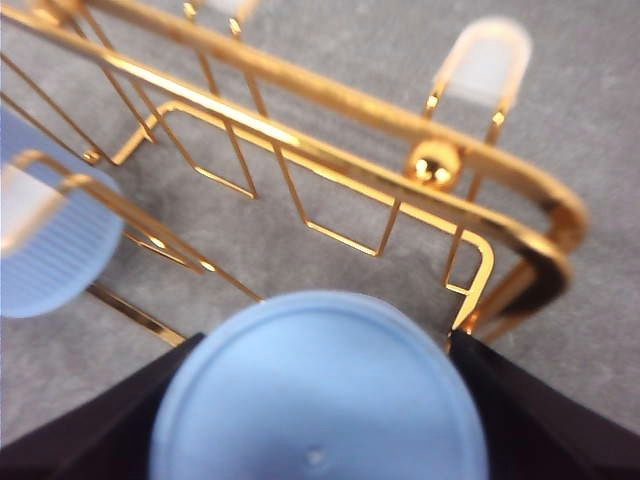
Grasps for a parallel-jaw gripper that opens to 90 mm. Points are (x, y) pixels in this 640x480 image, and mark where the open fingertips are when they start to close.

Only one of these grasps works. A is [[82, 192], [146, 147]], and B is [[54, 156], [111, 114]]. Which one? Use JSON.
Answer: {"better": "B", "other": "misses"}

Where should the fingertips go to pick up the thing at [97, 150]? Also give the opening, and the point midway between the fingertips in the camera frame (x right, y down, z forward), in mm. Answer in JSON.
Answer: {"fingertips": [[71, 153], [104, 127]], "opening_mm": 25, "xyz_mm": [-149, -61, 281]}

